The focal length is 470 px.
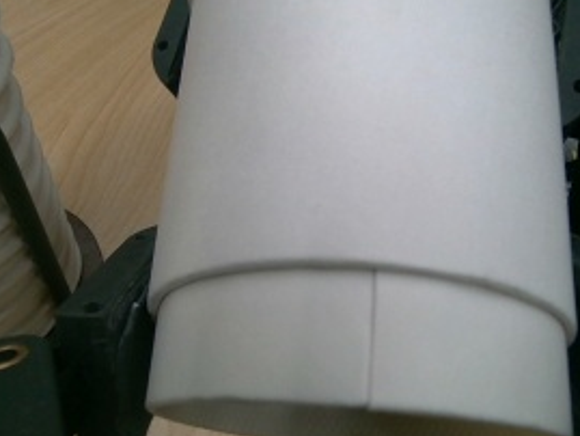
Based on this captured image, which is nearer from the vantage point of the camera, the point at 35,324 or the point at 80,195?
the point at 35,324

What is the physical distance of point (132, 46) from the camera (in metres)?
0.36

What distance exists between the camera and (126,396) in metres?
0.07

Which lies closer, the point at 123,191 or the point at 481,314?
the point at 481,314

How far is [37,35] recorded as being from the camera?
1.149 feet

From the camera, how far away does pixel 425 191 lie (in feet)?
0.19

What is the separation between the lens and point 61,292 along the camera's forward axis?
0.18 metres

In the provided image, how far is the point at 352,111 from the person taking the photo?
0.06 metres

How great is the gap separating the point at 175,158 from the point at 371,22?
3.6cm

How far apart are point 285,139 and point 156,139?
0.25 meters

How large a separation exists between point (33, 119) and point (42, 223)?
0.17 m

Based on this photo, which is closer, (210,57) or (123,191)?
(210,57)

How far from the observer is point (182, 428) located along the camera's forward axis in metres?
0.18

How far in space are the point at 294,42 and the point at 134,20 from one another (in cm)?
36.8

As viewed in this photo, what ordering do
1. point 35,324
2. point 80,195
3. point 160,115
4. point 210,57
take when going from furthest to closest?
point 160,115, point 80,195, point 35,324, point 210,57

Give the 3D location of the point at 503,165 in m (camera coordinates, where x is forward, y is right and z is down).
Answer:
(0.063, 0.029, -0.007)

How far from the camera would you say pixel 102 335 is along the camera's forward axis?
0.07m

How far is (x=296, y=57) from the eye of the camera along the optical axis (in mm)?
65

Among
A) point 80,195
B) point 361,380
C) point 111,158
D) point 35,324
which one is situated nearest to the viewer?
point 361,380

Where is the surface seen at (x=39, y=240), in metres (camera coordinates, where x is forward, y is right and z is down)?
(0.153, -0.081, 0.007)

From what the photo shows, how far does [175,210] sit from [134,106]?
0.868ft

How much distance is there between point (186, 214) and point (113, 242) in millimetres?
184

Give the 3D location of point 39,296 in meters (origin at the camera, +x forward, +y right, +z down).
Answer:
(0.175, -0.093, 0.029)
